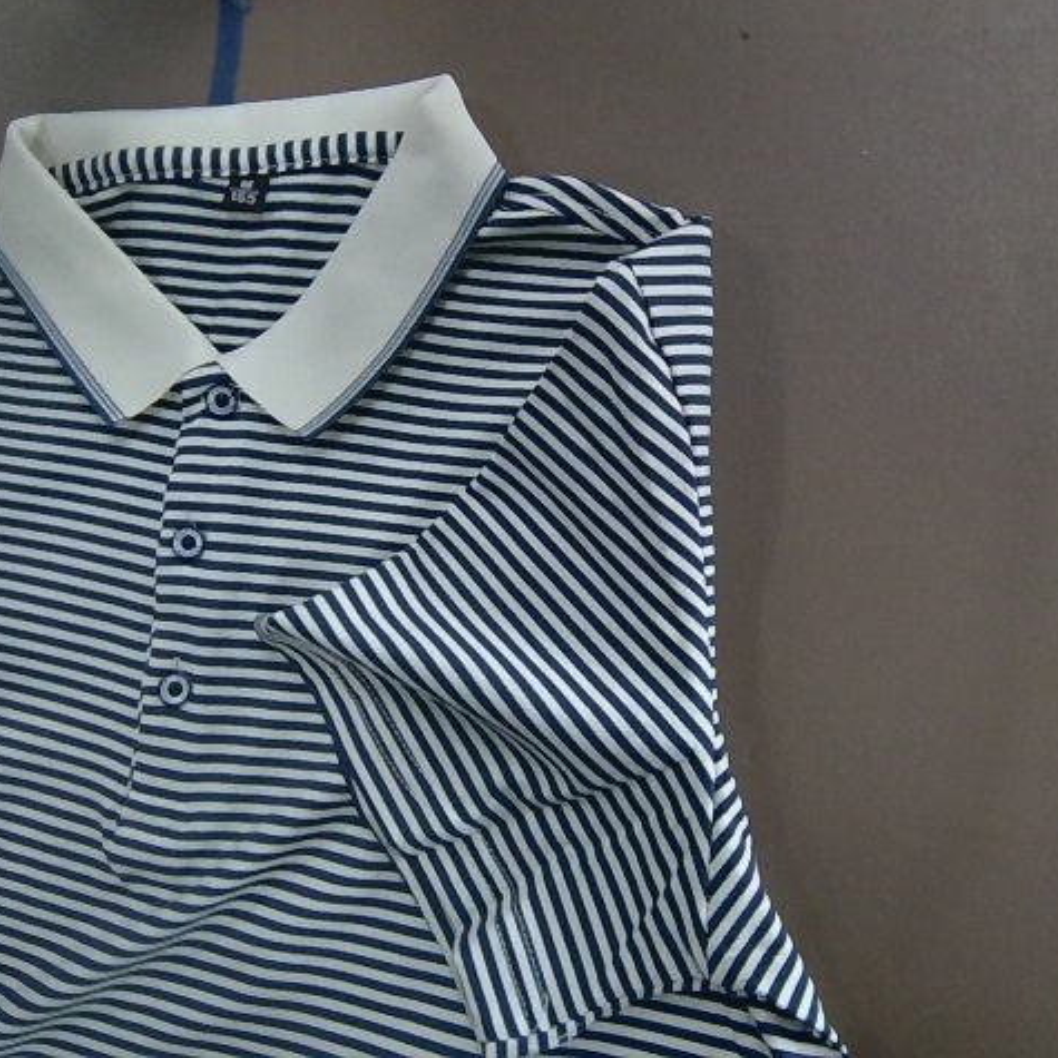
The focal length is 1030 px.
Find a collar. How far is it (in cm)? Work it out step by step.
Pixel: (125, 339)
Opposite edges: (235, 105), (264, 406)
Apparent size = sqrt((264 - 235)**2 + (406 - 105)**2) = 302 px
True size ~ 11.0 cm
Depth = focal length * true size / apparent size = 1030 * 11.0 / 302 = 37.5 cm
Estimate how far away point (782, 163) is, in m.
0.333
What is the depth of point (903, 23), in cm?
33.0
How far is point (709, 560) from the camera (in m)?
0.315
